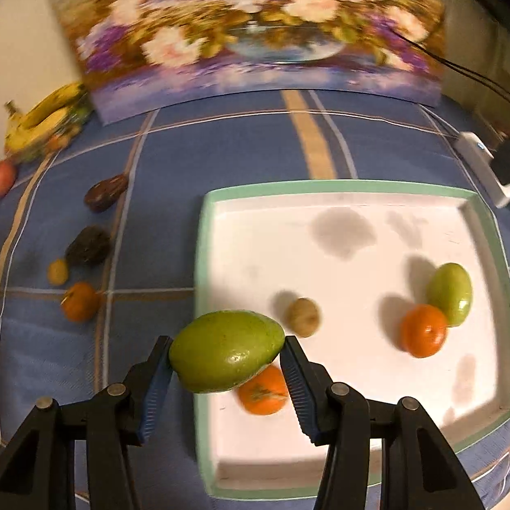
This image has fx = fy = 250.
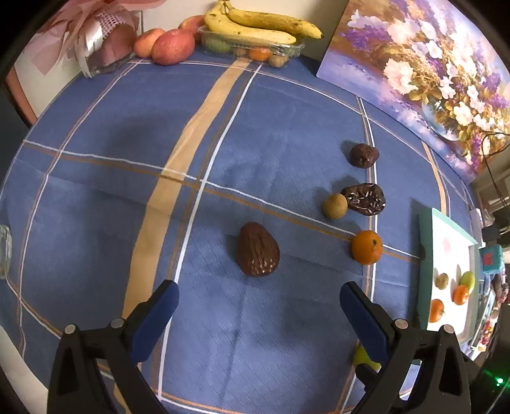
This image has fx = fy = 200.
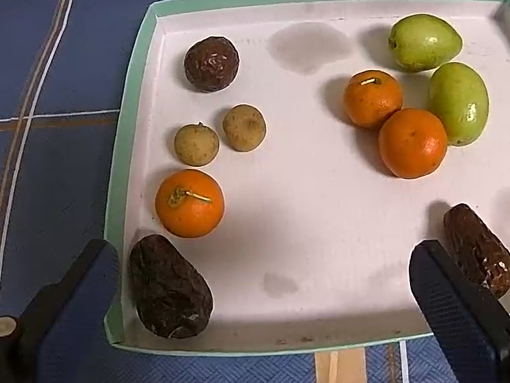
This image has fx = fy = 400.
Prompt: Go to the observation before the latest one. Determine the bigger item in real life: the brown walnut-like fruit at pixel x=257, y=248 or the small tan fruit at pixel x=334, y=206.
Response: the brown walnut-like fruit

